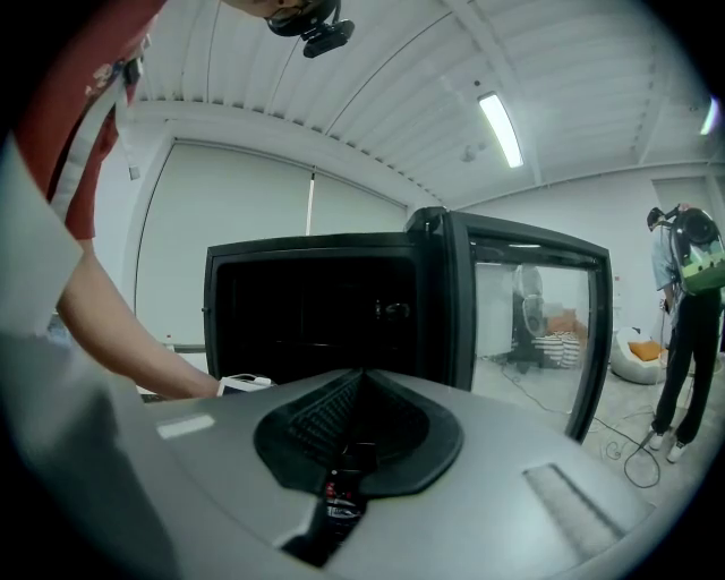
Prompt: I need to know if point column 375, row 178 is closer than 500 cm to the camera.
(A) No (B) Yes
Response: B

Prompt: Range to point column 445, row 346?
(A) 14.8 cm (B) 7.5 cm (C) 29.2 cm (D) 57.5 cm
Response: A

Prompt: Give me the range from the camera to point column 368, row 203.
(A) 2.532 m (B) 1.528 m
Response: A

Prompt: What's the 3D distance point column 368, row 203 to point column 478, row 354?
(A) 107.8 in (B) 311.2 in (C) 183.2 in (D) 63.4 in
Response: A

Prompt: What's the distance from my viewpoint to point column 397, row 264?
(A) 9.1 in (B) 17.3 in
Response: A

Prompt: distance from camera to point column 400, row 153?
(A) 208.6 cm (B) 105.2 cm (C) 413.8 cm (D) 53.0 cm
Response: A

